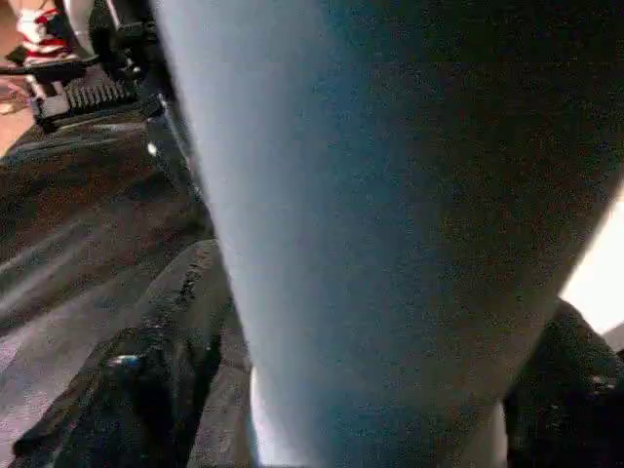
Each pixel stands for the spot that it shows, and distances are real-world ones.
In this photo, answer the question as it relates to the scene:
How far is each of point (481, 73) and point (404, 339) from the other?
0.036 meters

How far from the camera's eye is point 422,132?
0.039 meters

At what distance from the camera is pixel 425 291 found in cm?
5.0

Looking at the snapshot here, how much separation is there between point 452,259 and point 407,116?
1.9cm

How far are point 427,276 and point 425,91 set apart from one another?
23 millimetres

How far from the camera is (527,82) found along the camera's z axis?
3.7 centimetres

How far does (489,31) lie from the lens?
35mm

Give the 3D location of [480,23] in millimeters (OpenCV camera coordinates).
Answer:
(15, -19, 35)

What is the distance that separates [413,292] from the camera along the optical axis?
0.050 m

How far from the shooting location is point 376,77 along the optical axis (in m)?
0.038

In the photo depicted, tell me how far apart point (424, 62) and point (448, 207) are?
1.6cm

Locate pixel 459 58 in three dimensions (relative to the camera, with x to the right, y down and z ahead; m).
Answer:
(0.014, -0.017, 0.036)

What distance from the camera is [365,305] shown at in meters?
0.052

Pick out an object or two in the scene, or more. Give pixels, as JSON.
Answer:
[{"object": "leg", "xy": [390, 225]}]

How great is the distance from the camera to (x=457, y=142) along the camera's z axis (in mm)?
40
